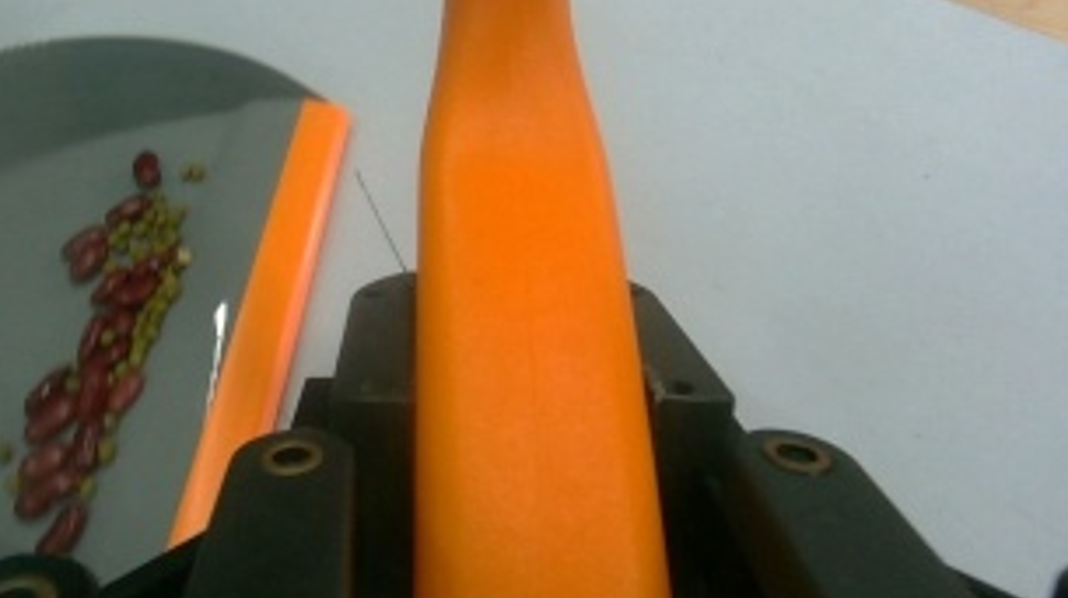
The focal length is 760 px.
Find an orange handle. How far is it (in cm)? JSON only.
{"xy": [541, 568], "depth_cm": 6.8}
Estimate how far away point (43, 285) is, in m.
0.241
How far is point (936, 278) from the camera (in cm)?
22.1
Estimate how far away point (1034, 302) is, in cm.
21.3
